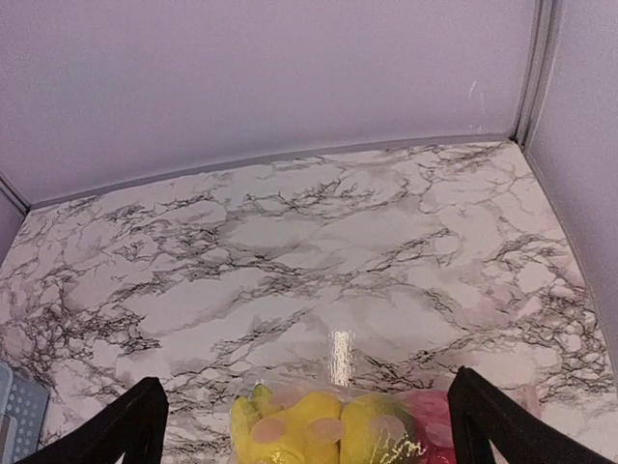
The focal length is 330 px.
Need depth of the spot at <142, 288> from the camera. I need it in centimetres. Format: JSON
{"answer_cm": 45}
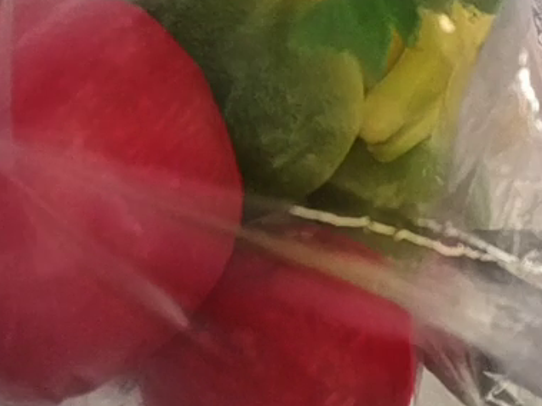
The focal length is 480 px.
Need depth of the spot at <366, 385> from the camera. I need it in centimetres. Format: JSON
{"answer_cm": 10}
